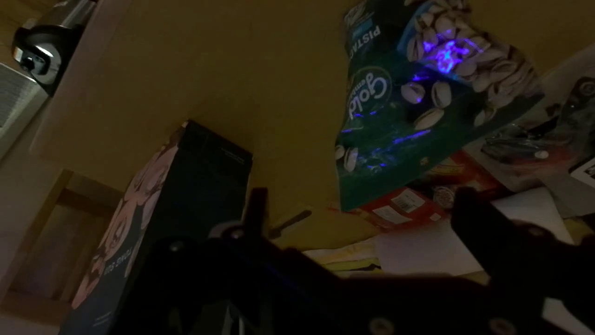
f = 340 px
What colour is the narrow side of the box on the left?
It's a very dark green, close to black.
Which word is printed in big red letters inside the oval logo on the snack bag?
It says "Gold", but the letters are white, not red
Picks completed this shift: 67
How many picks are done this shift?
67 picks
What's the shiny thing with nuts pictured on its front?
A bag of pistachios
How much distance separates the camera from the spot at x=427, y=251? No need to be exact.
58 centimetres.
